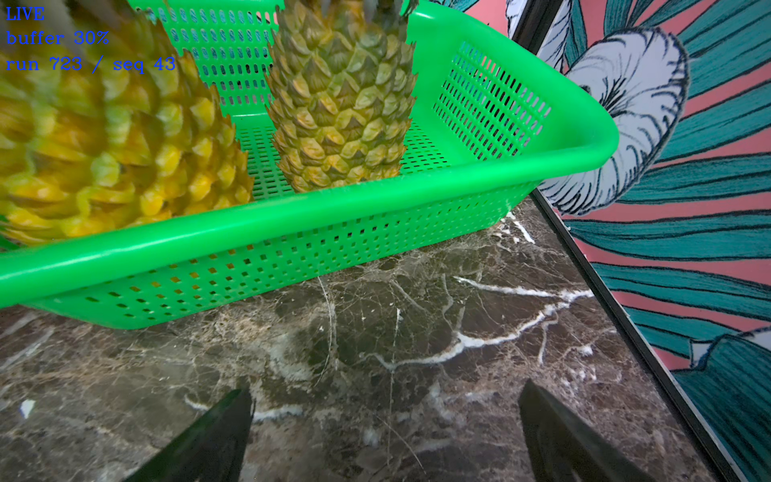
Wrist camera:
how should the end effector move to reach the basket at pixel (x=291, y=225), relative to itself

Left: 0.032 m / up: 0.052 m / forward: 0.025 m

